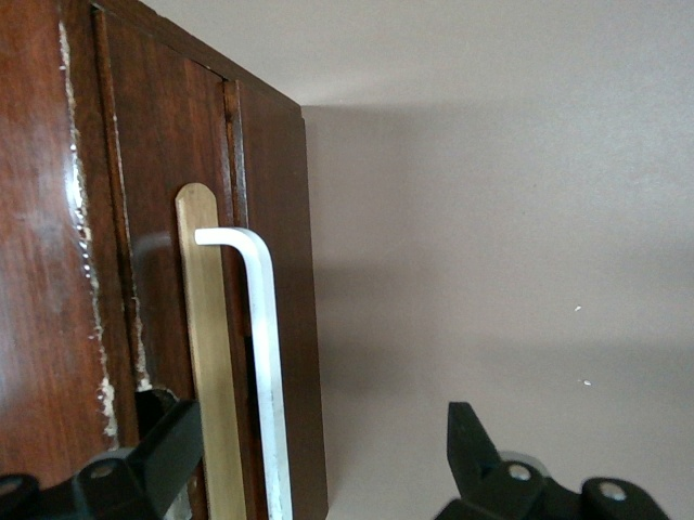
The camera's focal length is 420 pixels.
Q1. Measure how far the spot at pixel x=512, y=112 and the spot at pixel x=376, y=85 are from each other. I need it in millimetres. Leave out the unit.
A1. 99

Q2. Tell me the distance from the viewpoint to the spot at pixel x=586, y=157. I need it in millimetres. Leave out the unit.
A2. 281

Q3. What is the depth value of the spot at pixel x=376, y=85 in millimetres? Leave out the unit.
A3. 312

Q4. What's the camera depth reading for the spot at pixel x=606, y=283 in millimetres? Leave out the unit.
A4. 286

